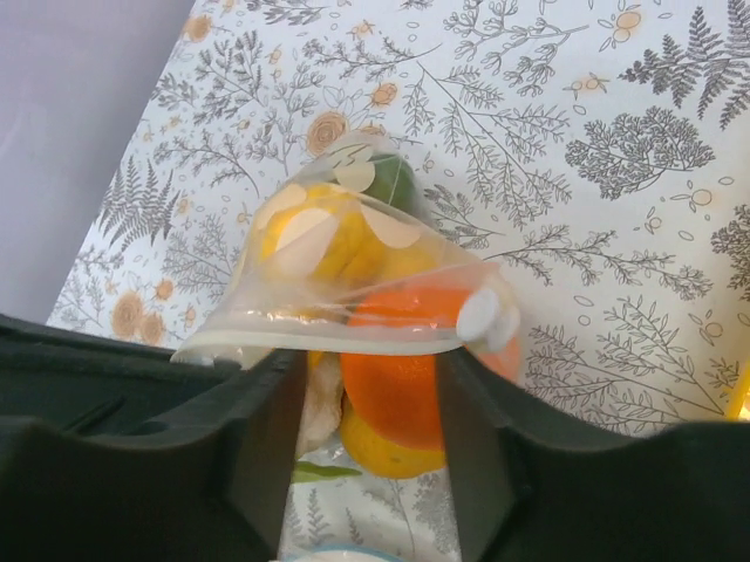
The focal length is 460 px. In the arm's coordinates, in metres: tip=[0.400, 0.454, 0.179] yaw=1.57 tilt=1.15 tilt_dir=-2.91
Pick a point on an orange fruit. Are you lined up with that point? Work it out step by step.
Orange fruit: pixel (399, 375)
Spot straight below the gripper: (371, 345)
Error right in the image ≈ 0.003 m
Error up in the image ≈ -0.009 m
Image right, in the arm's axes = (cos(yaw), sin(yaw)) = (cos(1.57), sin(1.57)) = (0.001, 1.000)
Image up, in the arm's axes = (-sin(yaw), cos(yaw)) = (-1.000, 0.001)
Move = error right × image right + error up × image up = 0.003 × (0.001, 1.000) + (-0.009) × (-1.000, 0.001) = (0.009, 0.003) m
Target = tip + move = (0.400, 0.454) + (0.009, 0.003) = (0.409, 0.457) m
Distance to move = √(0.009² + 0.003²) = 0.009 m
Lined up (within 0.02 m)? 0.009 < 0.02, so yes
